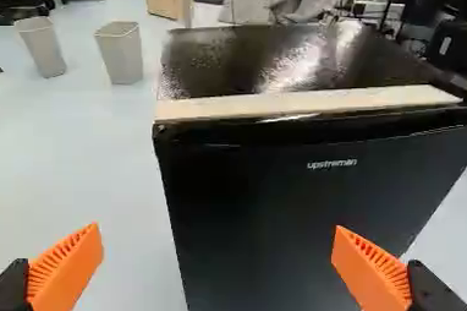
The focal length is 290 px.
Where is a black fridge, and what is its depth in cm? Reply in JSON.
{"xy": [295, 131], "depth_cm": 37.6}
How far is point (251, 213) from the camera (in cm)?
46.2
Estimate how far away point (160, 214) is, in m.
1.281
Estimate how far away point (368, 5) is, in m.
2.076
